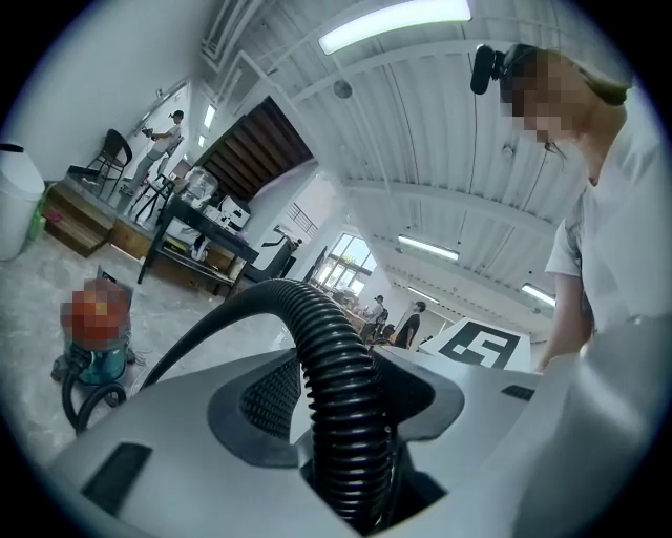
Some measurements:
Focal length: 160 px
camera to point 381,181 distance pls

~7.8 ft

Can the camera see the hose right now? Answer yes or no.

yes

